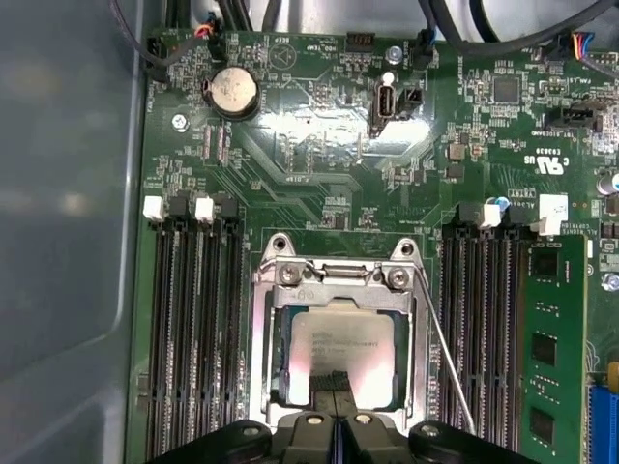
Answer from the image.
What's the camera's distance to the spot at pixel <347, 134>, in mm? It's roughly 171 mm from the lens.
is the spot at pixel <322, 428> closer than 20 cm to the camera Yes
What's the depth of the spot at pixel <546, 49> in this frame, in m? I'd say 0.172 m.
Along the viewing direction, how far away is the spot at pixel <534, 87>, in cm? Its depth is about 17.4 cm.
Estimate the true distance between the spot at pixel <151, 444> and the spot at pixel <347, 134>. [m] About 0.158 m.
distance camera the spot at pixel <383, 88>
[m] Roughly 0.161 m from the viewpoint.
